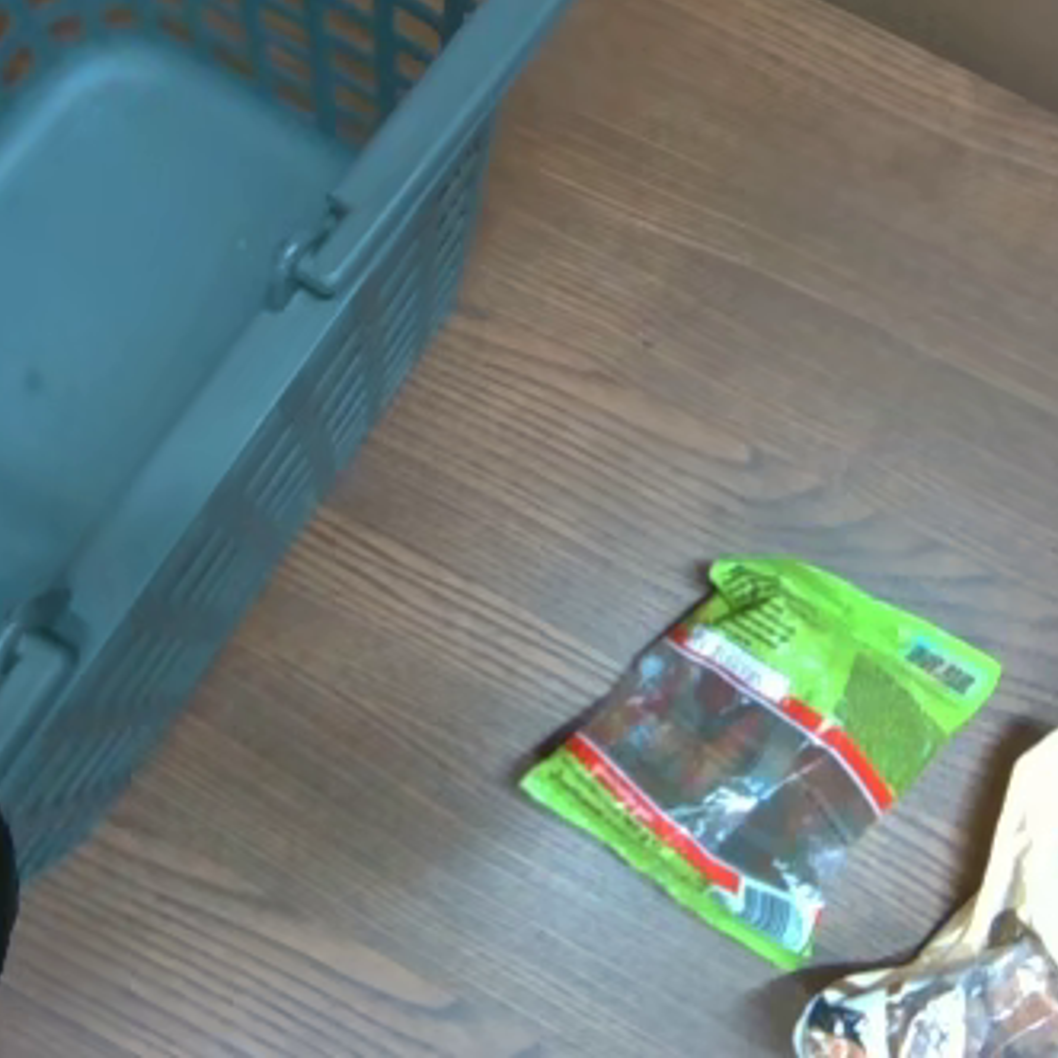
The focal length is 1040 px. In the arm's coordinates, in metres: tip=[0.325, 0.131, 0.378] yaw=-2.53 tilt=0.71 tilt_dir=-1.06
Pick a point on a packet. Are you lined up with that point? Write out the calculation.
Packet: at (791, 704)
Going straight down, the gripper lands at: (472, 771)
Offset right in the image ≈ 0.134 m
Offset up in the image ≈ 0.029 m
Image right, in the arm's axes = (cos(yaw), sin(yaw)) = (cos(-2.53), sin(-2.53)) = (-0.819, -0.574)
Image up, in the arm's axes = (-sin(yaw), cos(yaw)) = (0.574, -0.819)
Move = offset right × image right + offset up × image up = 0.134 × (-0.819, -0.574) + 0.029 × (0.574, -0.819) = (-0.093, -0.101) m
Goal = tip + move = (0.325, 0.131) + (-0.093, -0.101) = (0.232, 0.030) m
Distance to move = √((-0.093)² + (-0.101)²) = 0.137 m
Lined up (within 0.02 m)? 0.137 ≥ 0.02, so no
